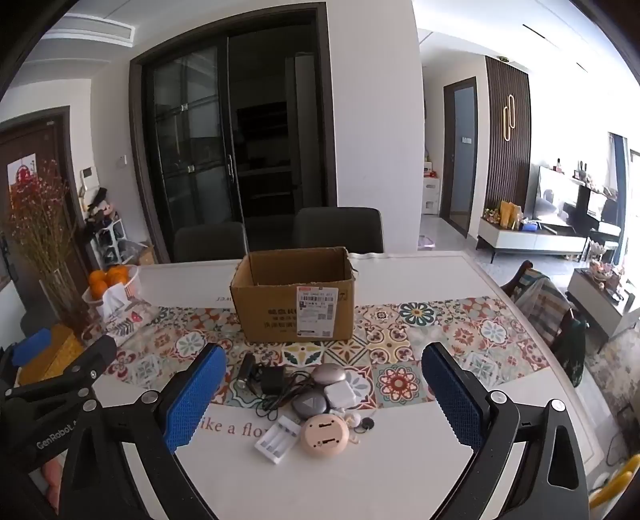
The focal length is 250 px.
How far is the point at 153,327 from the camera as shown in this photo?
1.854 ft

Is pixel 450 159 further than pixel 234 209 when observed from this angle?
Yes

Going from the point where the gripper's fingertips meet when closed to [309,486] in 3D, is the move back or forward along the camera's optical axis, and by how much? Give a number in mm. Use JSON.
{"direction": "forward", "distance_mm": 128}

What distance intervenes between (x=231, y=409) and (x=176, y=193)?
1890mm

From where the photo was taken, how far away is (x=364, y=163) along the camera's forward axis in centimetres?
146.6

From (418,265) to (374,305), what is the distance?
27.2cm

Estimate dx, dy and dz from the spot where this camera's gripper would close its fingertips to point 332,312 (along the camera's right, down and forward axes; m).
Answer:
(0.016, 0.035, 0.344)

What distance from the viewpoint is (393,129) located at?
1.340 metres

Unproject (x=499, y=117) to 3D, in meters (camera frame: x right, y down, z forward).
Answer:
(1.895, -1.712, 1.733)

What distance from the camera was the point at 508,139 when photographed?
1815mm

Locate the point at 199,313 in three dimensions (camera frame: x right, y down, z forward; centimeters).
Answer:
(-34.3, 10.6, 61.7)

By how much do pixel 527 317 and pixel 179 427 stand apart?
81.9 centimetres

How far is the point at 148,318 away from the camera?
56.7 cm

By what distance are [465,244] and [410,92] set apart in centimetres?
206.1

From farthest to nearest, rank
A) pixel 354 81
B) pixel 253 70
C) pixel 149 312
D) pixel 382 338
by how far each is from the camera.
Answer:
pixel 253 70 → pixel 354 81 → pixel 149 312 → pixel 382 338

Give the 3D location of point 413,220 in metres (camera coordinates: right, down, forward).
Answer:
(0.648, -0.396, 1.669)

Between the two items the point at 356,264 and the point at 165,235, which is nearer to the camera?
the point at 356,264

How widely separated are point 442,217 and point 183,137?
3.682 m

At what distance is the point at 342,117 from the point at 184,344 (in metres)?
1.475

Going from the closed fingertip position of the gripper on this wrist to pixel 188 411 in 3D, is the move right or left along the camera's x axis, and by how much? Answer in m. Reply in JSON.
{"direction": "left", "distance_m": 0.051}

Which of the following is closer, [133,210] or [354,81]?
[354,81]

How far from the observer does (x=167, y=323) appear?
0.582m

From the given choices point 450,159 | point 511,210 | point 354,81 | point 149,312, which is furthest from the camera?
point 450,159

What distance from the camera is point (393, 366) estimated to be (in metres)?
0.448

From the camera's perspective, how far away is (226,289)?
0.718m

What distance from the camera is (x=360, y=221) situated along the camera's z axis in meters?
1.004

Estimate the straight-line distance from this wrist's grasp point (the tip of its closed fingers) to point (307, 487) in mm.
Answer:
297
